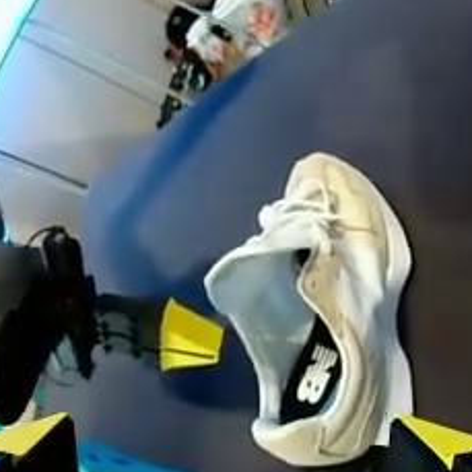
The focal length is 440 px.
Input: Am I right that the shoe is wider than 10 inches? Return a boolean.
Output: false
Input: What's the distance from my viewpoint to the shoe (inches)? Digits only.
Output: 11.3
